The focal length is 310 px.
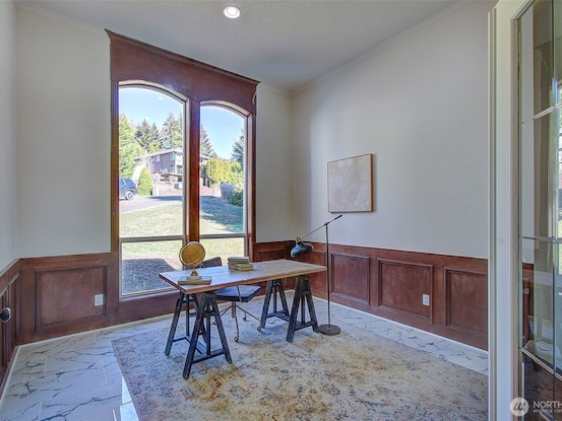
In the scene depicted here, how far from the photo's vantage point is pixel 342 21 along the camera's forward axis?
3092 mm

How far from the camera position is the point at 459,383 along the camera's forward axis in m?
2.25

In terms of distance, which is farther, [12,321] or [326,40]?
[326,40]

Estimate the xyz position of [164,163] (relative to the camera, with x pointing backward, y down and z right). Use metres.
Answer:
(-3.75, -0.57, -1.44)

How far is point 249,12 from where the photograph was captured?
9.60 ft

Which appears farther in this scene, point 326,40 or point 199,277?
point 326,40

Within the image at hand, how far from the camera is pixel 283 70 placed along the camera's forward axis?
417cm

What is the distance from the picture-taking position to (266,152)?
4649mm

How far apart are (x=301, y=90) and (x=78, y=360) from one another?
4307mm

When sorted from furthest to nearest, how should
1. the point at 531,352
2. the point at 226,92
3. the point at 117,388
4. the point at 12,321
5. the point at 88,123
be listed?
the point at 226,92 > the point at 88,123 > the point at 12,321 > the point at 117,388 > the point at 531,352

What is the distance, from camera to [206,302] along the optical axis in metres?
2.51

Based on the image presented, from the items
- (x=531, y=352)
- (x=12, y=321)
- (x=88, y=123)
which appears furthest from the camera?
(x=88, y=123)

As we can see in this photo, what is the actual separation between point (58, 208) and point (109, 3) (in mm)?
1983

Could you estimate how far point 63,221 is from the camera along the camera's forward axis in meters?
3.01

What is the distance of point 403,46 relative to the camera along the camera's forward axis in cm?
338

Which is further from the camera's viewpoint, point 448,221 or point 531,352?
point 448,221

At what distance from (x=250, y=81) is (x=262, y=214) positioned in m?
1.94

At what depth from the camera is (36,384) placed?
2.17 meters

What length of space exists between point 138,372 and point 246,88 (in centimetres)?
370

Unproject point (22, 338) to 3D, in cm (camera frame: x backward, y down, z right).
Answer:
(-277, 117, -236)

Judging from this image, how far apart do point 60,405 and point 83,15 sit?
11.0ft

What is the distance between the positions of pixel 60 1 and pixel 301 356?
383cm

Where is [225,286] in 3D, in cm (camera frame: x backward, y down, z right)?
(-246, 61, -45)
